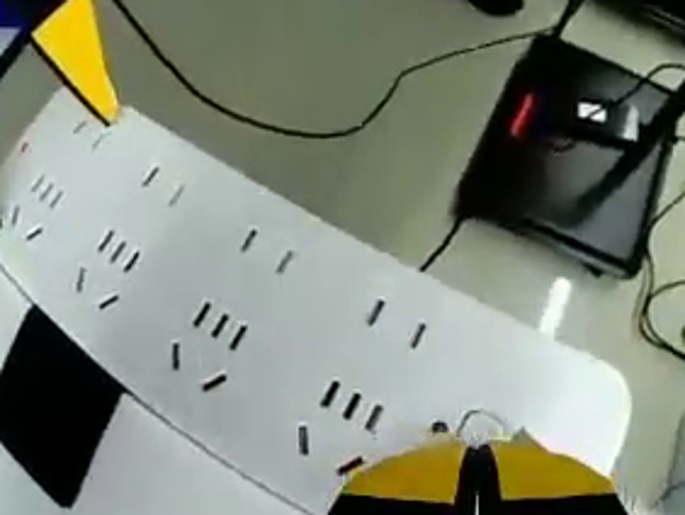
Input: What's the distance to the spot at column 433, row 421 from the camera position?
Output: 127 mm.
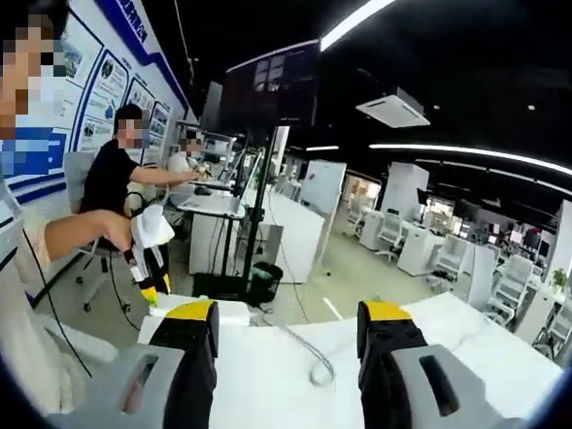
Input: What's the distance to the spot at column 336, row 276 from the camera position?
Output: 2499 mm.
